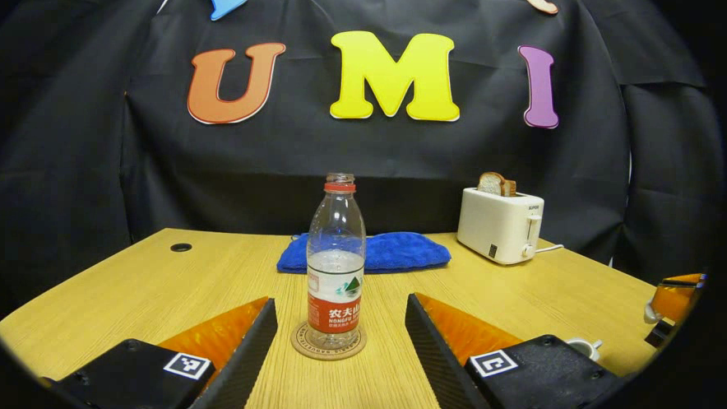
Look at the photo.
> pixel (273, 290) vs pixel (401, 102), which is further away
Pixel (401, 102), by depth.
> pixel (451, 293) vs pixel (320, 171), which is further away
Pixel (320, 171), by depth.
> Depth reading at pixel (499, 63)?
Close to 22.7in.
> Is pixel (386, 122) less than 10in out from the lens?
No
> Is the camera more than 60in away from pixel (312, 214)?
No
